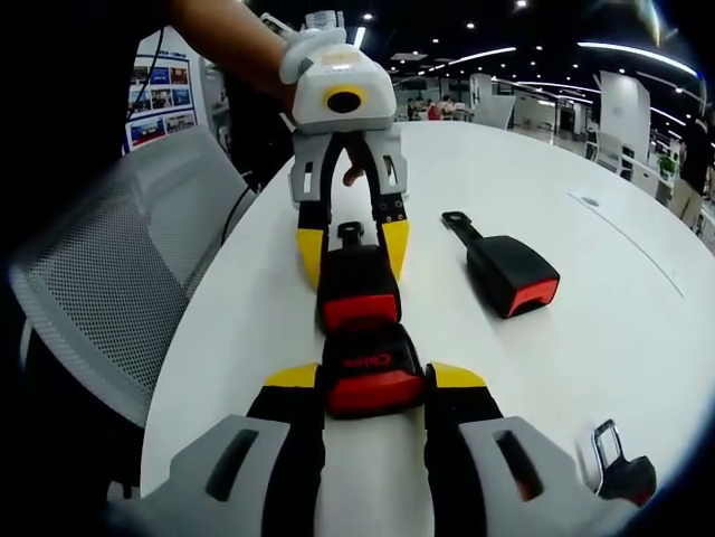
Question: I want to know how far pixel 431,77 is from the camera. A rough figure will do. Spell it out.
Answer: five thousand forty-eight millimetres

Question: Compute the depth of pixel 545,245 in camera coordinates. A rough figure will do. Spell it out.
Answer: two hundred seven millimetres

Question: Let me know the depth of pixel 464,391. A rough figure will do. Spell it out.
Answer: seventy-seven millimetres

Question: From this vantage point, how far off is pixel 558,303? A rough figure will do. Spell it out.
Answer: one hundred forty-five millimetres

